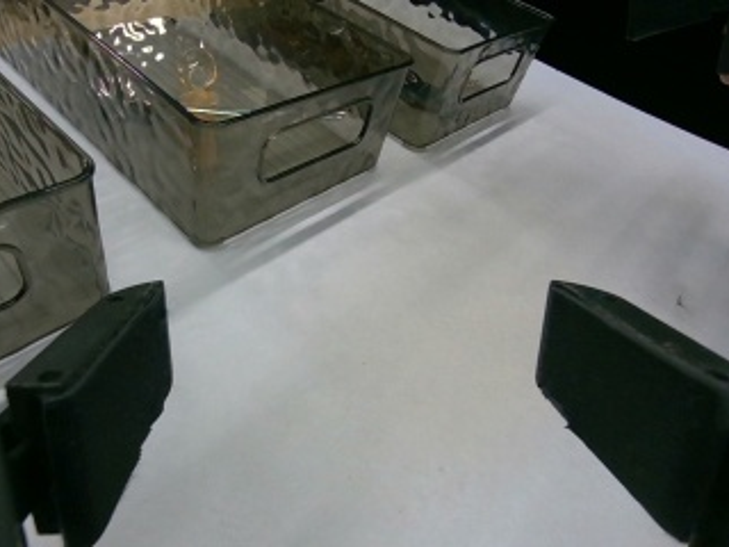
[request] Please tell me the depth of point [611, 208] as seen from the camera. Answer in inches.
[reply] 15.1
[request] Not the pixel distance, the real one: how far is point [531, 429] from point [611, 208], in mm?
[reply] 219
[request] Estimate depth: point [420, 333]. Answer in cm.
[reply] 25.5
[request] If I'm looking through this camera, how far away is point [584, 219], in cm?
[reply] 36.3
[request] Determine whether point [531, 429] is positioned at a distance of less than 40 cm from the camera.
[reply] yes
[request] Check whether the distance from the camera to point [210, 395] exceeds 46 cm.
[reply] no
